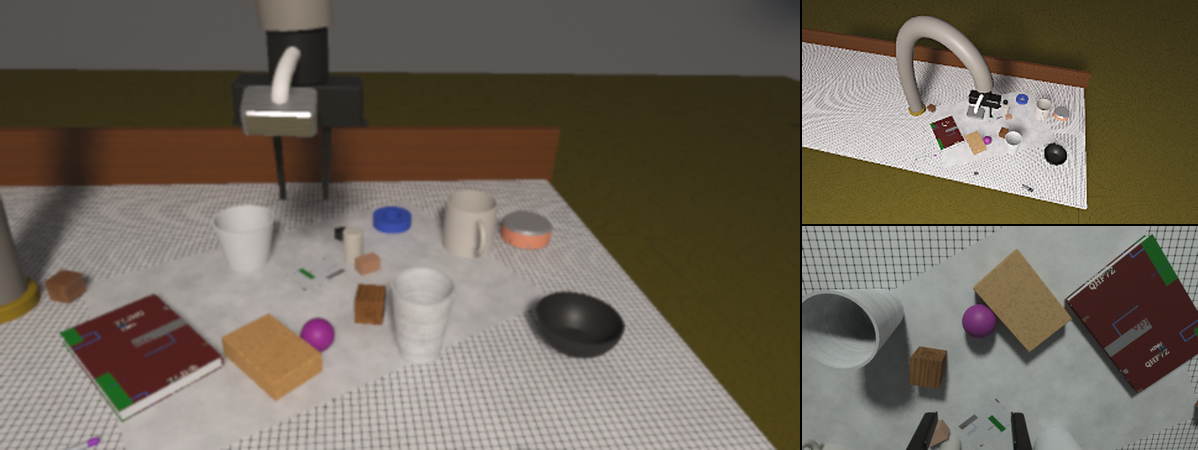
pixel [963, 404] camera distance = 14.4 inches
more distant: the cube at [927, 367] or the block at [940, 433] = the block
depth reading for the box at [1022, 301] = 11.4 inches
